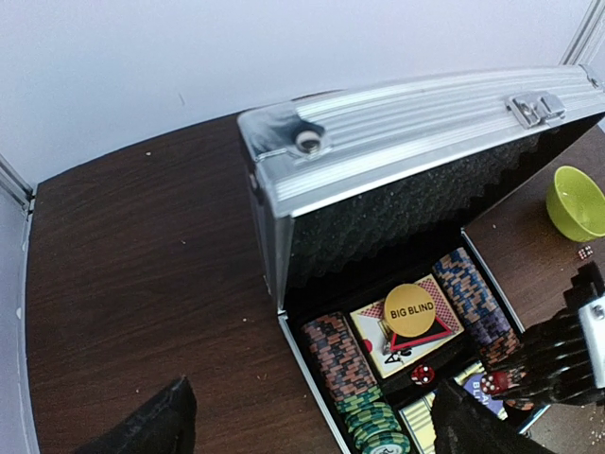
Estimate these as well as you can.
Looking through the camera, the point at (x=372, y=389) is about 0.227 m away.
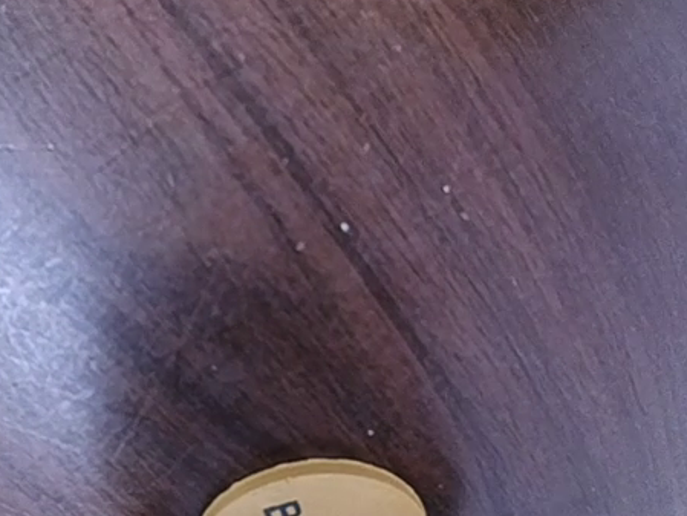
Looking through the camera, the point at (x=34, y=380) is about 0.073 m away.
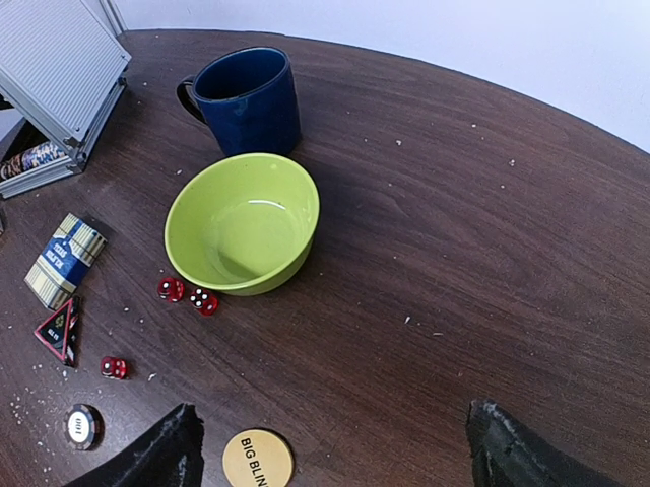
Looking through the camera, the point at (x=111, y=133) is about 0.395 m away.
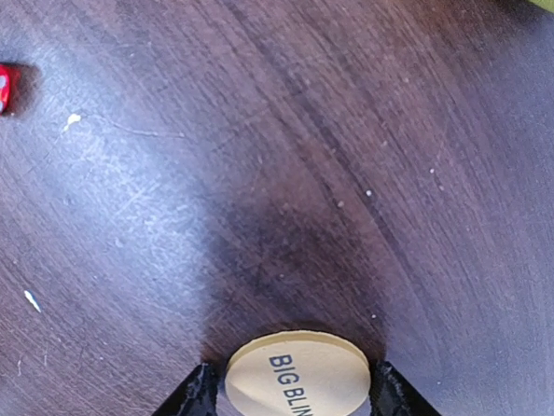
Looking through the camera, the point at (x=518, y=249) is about 0.075 m away.
